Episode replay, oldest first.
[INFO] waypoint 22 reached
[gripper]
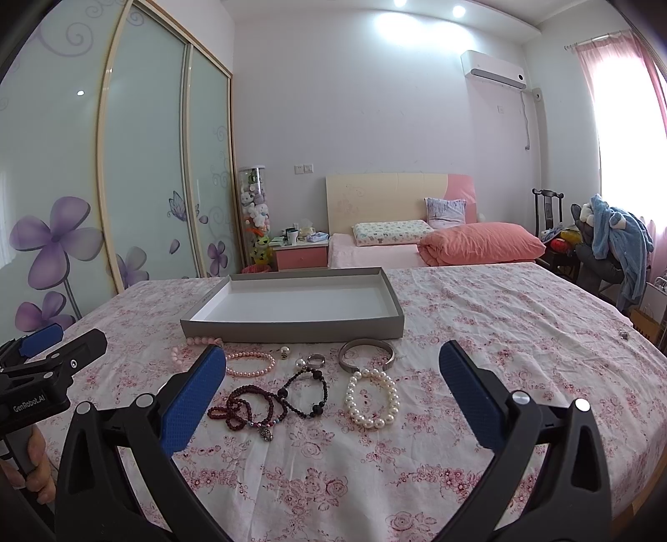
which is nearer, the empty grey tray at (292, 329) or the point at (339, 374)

The closer one is the point at (339, 374).

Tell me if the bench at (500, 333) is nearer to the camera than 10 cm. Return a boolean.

False

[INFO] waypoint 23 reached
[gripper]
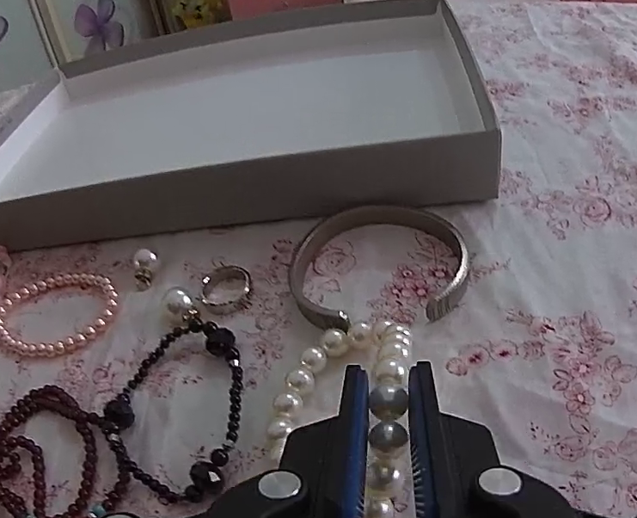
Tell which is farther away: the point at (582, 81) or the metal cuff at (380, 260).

the point at (582, 81)

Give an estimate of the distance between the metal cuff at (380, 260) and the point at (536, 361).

7.4 cm or so.

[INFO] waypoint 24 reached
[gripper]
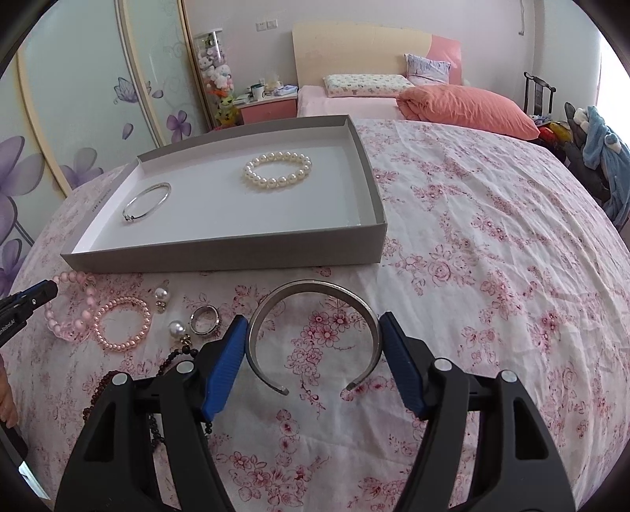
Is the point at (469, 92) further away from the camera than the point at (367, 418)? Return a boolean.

True

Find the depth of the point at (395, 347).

9.2 cm or so.

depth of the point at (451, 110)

I'd say 79.1 cm.

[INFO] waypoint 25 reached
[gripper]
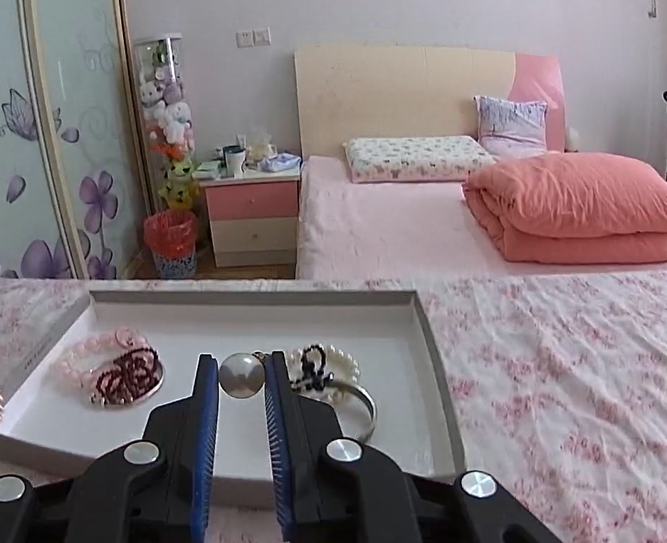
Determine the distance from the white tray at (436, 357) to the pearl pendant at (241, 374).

It's about 21.8 cm.

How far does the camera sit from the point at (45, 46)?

Around 122.0 cm.

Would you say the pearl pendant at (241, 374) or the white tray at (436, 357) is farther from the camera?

The more distant is the white tray.

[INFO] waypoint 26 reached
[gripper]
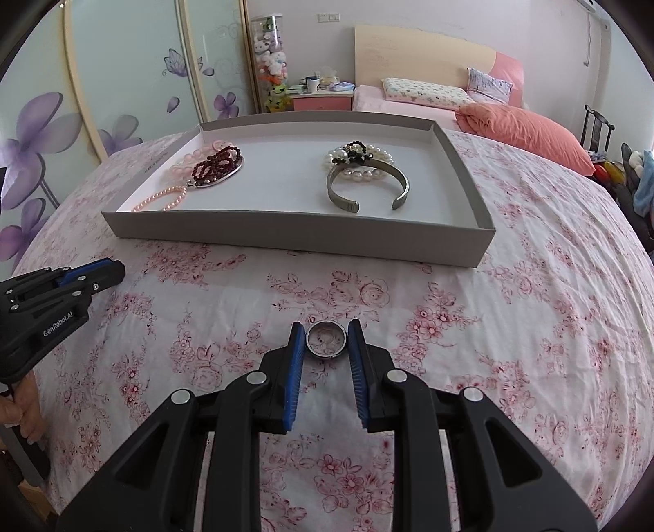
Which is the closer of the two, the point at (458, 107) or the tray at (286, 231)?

The tray at (286, 231) is closest.

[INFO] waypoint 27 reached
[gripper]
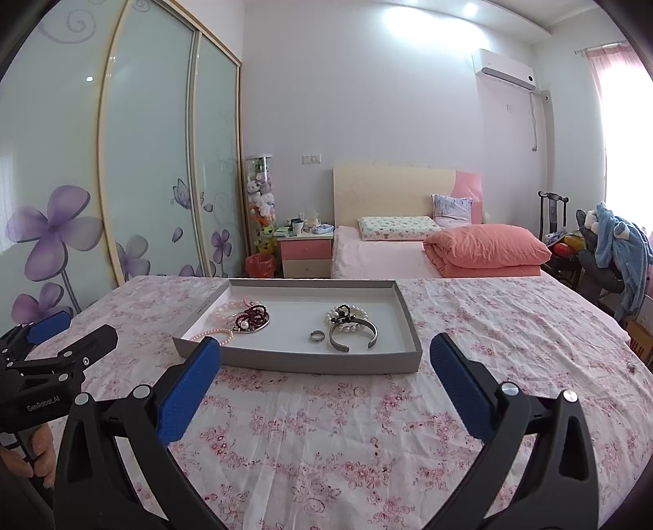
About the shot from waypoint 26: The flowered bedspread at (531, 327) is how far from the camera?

Close to 11.8 cm.

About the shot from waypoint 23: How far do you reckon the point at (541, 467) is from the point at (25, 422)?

Straight line: 18.5 cm.

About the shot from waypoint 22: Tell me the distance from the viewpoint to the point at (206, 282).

58.8 cm or so.

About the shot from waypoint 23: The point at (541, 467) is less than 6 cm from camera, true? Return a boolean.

False

